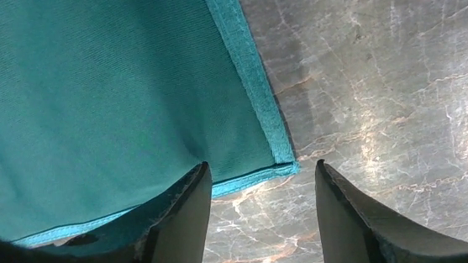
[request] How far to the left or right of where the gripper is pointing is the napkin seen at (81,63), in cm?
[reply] Close to 5.9 centimeters to the left.
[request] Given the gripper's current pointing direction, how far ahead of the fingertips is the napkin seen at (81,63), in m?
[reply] 0.010 meters more.
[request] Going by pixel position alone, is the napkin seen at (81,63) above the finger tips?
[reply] Yes.
